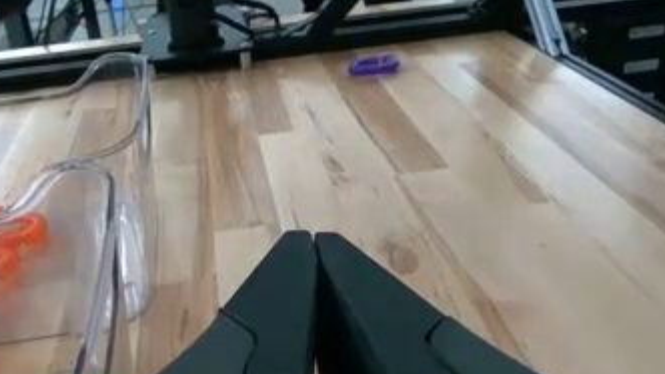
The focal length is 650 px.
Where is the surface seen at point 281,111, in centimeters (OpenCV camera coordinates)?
(-4.9, -7.1, 59.9)

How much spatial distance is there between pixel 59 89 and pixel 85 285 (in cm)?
40.3

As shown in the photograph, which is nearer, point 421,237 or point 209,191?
point 421,237

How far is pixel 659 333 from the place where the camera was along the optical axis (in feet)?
1.077

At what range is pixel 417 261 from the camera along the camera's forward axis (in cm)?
38.7

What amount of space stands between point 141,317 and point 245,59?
43.4 centimetres

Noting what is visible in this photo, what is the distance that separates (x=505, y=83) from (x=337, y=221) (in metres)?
0.283

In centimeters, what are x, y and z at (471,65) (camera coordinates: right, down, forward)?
(14.1, -12.6, 68.0)

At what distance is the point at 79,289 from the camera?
0.374 meters

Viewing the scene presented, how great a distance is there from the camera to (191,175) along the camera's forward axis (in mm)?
496

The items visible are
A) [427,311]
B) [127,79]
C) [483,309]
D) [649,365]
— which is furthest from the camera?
[127,79]

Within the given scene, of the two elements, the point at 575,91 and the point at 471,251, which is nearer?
the point at 471,251

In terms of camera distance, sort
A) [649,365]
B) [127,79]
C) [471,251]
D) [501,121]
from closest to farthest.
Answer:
[649,365] < [471,251] < [501,121] < [127,79]

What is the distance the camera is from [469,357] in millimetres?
68

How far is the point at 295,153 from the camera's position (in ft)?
1.707

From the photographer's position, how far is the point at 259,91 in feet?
2.136

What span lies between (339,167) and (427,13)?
359mm

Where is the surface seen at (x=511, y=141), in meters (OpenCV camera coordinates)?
(0.137, -0.037, 0.520)

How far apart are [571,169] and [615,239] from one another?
3.48 inches

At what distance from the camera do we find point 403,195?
0.454 meters

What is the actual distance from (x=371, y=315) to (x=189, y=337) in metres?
0.275

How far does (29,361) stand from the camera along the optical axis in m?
0.320

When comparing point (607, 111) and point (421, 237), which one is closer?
point (421, 237)
